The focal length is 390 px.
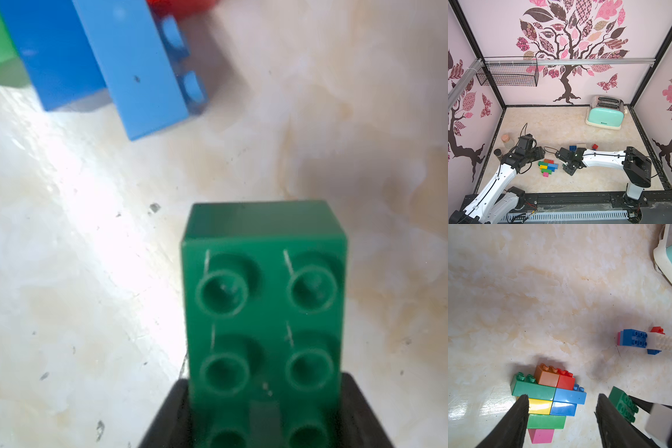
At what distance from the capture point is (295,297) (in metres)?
0.079

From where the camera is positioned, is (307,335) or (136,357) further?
(136,357)

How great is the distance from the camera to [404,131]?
0.139 meters

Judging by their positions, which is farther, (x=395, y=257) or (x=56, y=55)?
(x=395, y=257)

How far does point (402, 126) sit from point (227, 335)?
0.340 ft

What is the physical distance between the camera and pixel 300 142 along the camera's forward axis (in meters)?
0.142

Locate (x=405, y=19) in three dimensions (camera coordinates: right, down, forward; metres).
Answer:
(0.067, -0.070, 0.130)

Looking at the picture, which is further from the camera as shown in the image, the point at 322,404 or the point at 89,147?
the point at 89,147

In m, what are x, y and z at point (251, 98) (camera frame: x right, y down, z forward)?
(0.010, -0.043, 0.139)

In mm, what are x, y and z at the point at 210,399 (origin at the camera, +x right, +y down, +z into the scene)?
(-2, 34, 86)

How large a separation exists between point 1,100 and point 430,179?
16.0 centimetres

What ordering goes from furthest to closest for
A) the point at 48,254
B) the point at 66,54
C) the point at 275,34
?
1. the point at 48,254
2. the point at 275,34
3. the point at 66,54

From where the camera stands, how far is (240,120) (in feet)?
0.462

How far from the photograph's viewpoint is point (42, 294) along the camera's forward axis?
15.8 cm

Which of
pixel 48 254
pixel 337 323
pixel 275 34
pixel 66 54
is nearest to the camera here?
pixel 337 323

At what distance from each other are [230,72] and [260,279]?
8.5cm

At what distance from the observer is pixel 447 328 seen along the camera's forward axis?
156mm

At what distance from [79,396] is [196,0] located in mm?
145

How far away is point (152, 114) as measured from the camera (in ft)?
0.365

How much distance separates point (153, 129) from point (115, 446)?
0.125m

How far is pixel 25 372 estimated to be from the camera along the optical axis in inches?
6.53

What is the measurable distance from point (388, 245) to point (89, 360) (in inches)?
4.87

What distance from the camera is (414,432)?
6.55 inches
